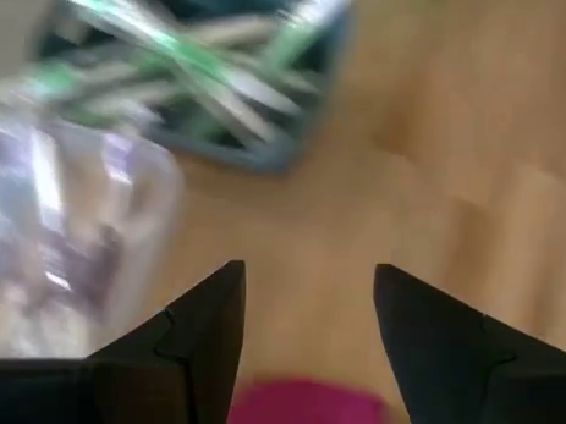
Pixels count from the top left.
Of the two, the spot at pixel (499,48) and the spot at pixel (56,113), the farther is the spot at pixel (499,48).
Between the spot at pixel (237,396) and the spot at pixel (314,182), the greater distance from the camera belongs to the spot at pixel (314,182).
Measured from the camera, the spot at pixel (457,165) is 321 millimeters away.
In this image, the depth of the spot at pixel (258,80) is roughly 284 millimeters.
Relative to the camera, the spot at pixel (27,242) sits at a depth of 249 millimeters.
